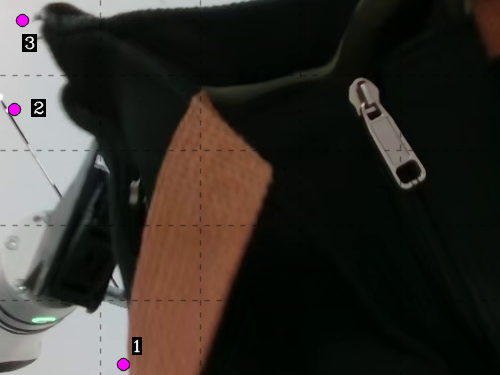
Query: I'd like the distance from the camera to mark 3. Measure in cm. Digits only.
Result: 71.4
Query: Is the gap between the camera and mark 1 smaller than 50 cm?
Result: no
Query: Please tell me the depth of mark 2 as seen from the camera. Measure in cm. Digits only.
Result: 71.5
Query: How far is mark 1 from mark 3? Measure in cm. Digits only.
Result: 46.3
